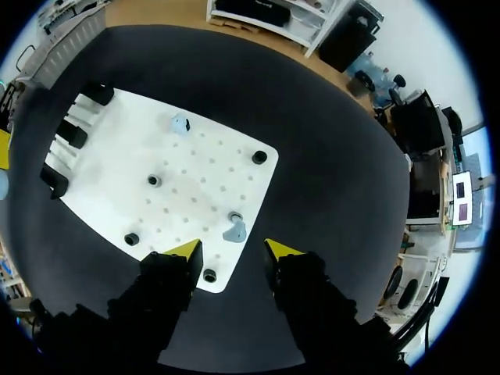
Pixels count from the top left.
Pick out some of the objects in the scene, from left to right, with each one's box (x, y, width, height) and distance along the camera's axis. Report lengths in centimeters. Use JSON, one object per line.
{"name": "white perforated board", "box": [46, 90, 232, 203], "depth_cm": 13.0}
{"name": "black cylindrical cap", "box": [124, 233, 15, 13], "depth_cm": 12.3}
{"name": "black cylindrical cap", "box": [148, 174, 14, 14], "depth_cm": 13.5}
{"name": "light blue plastic part", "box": [171, 115, 19, 20], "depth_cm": 12.2}
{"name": "black cylindrical cap", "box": [203, 269, 13, 14], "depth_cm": 12.8}
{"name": "light blue plastic part", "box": [223, 212, 24, 31], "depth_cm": 11.6}
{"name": "black cylindrical cap", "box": [252, 151, 15, 14], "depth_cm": 15.2}

